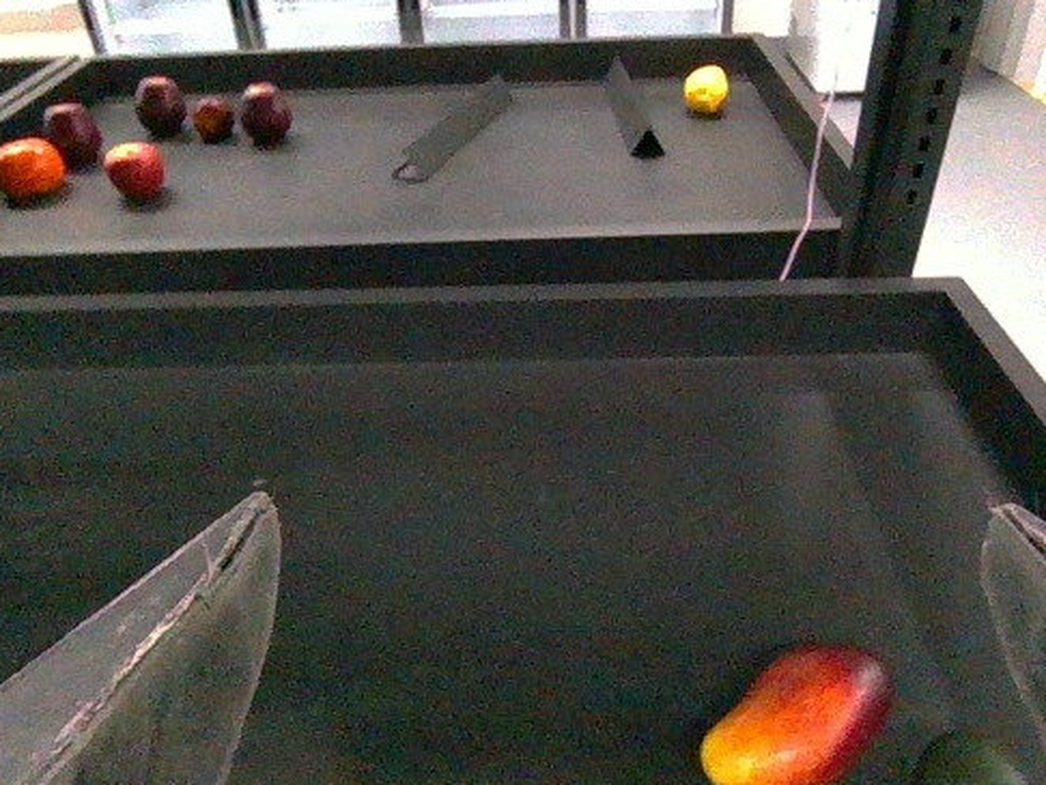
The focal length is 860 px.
Is a gripper opening of 15 cm too small to fit around the red apple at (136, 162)?
A) Yes B) No
B) No
To be centred horizontally in the shot, must the red apple move to the right or to the left?
A) left B) right
B) right
